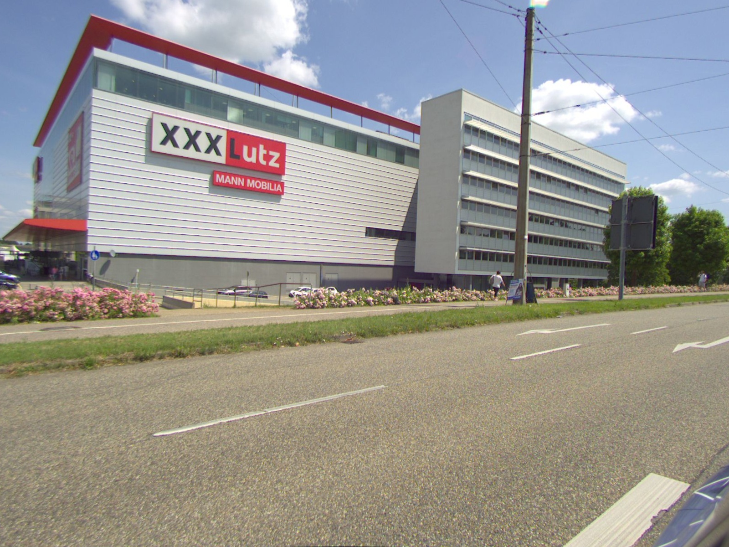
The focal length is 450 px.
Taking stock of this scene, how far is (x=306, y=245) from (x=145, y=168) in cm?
2404

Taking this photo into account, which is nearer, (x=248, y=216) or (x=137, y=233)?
(x=137, y=233)

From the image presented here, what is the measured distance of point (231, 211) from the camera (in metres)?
58.5

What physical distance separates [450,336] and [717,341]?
5.82 meters

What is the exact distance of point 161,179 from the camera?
173 feet

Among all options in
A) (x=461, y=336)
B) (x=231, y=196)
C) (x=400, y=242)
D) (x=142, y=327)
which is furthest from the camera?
(x=400, y=242)

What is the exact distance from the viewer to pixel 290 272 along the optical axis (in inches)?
2561

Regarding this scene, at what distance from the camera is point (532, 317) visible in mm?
15282

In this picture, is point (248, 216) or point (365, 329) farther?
point (248, 216)

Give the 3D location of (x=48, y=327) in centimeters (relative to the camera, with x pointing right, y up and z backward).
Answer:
(-689, -112, -958)

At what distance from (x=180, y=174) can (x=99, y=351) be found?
51980 millimetres

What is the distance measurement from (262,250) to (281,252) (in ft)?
10.4

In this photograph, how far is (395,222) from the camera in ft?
257

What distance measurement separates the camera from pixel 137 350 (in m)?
7.30

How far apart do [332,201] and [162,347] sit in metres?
62.8

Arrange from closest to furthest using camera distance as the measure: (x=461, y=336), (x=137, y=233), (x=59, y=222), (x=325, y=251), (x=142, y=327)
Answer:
1. (x=142, y=327)
2. (x=461, y=336)
3. (x=59, y=222)
4. (x=137, y=233)
5. (x=325, y=251)

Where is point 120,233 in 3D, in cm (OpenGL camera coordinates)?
(-2758, 432, -4989)

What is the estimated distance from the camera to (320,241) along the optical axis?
6817cm

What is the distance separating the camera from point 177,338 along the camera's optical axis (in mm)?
8254

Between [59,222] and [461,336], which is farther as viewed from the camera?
[59,222]

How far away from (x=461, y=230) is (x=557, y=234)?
24723 mm

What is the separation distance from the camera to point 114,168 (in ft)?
161

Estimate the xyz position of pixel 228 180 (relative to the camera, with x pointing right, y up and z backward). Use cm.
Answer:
(-1759, 1158, -5765)
